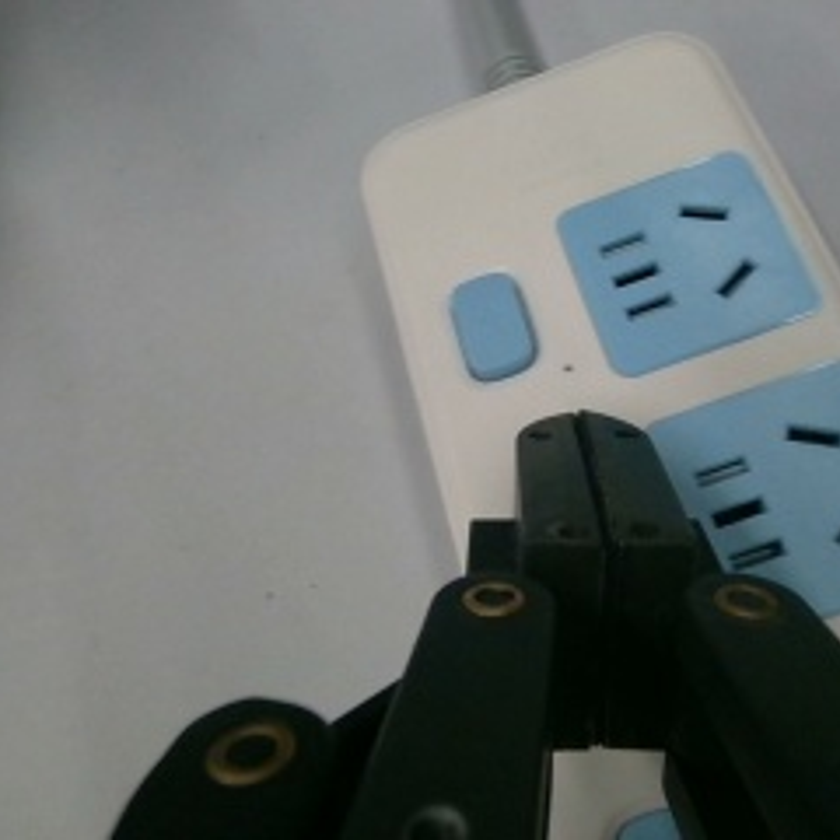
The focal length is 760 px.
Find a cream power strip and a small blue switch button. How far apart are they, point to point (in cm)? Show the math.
Cream power strip: at (460, 225), depth ~ 13.4 cm
Small blue switch button: at (491, 323), depth ~ 12.4 cm
Offset in the image plane ~ 1.9 cm
Depth offset = 13.4 - 12.4 = 1.0 cm
Total distance = sqrt(offset in the image plane**2 + depth offset**2) = sqrt(1.9**2 + 1.0**2) = 2.1 cm
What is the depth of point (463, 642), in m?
0.064
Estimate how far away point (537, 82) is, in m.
0.143
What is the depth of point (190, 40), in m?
0.211
